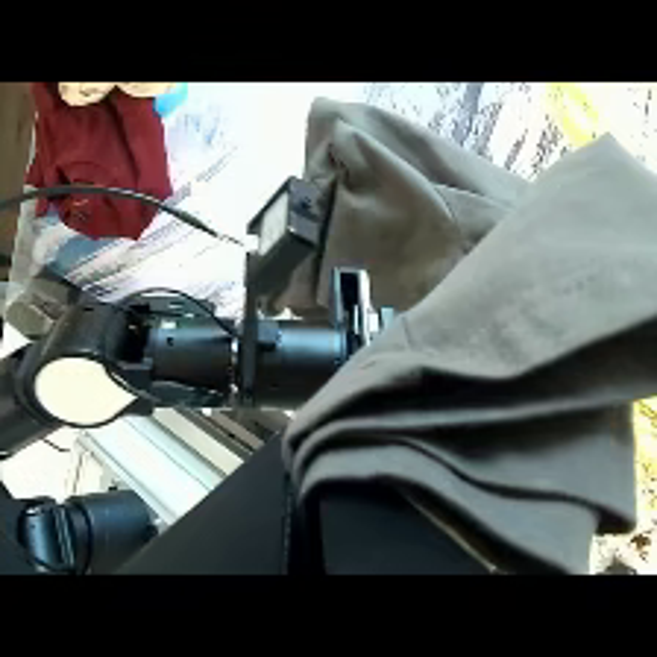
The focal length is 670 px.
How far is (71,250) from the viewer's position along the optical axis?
100.6 centimetres

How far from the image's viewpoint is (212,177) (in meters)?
0.799

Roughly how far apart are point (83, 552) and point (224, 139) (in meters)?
0.492

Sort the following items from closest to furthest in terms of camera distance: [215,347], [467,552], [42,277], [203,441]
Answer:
[467,552]
[215,347]
[203,441]
[42,277]

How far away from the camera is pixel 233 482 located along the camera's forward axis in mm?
127

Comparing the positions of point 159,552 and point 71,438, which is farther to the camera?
point 71,438

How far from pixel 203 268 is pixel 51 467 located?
39.6 centimetres

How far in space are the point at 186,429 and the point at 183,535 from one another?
2.207 ft

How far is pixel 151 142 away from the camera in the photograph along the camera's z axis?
33.76 inches

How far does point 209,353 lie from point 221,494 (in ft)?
1.034

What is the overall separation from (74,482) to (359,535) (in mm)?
908

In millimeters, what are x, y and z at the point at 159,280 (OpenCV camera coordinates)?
(-169, -113, 892)

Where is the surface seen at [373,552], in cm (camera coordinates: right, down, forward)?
(1.3, 2.9, 10.2)

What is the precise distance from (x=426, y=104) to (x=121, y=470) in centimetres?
56.5

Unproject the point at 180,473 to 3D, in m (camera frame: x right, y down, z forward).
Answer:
(-0.123, 0.125, 0.777)

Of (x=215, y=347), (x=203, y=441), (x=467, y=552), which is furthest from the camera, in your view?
(x=203, y=441)

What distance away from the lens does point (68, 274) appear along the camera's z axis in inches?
39.93

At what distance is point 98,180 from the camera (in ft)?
2.900

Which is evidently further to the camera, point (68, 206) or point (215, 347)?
point (68, 206)

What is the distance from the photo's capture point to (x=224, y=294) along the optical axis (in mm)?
815

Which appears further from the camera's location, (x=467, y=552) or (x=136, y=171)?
(x=136, y=171)

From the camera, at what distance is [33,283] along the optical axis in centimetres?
107.5

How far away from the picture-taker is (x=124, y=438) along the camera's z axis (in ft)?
2.805
